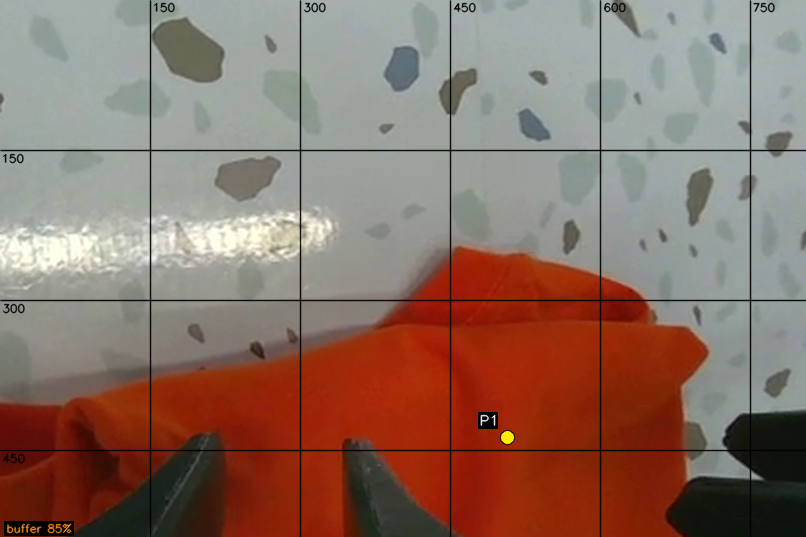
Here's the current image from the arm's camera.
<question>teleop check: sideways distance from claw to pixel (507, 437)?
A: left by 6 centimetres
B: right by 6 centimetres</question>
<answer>B</answer>
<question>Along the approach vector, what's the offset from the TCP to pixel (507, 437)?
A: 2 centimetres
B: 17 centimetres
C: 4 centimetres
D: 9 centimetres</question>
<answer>C</answer>
